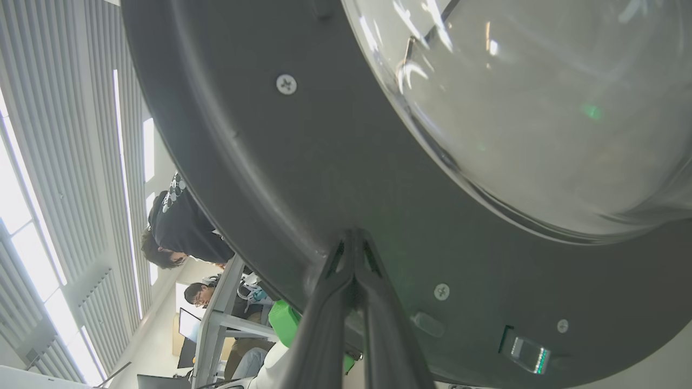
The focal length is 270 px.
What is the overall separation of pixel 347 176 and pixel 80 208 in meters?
3.08

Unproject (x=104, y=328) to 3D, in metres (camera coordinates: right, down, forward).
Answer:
(-2.544, 1.417, 2.670)

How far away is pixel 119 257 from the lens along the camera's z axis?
2.70 metres

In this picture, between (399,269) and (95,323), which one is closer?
(399,269)

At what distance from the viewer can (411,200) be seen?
0.12 metres

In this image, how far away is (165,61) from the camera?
93 millimetres

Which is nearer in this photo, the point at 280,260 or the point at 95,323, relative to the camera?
the point at 280,260

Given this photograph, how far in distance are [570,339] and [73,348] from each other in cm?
373.9

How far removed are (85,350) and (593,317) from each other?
3.87 meters

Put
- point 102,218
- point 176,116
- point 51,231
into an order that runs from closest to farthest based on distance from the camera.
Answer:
point 176,116
point 51,231
point 102,218

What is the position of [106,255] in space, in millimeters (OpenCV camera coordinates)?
(-2371, 605, 2537)

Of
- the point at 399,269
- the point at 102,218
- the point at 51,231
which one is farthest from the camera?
the point at 102,218

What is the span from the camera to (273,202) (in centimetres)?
10.4

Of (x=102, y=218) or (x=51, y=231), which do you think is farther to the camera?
(x=102, y=218)

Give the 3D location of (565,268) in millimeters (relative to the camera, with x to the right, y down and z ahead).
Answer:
(112, 38, 133)

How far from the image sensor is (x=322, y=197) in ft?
0.35

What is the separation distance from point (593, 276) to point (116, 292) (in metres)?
3.81

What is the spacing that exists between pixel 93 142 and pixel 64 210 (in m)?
0.60

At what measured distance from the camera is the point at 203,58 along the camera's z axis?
9.5 centimetres

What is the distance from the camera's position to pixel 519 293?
0.421 ft

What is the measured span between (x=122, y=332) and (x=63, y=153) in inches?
85.25

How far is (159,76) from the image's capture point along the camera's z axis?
3.65 inches

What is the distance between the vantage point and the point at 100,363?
267.8 centimetres
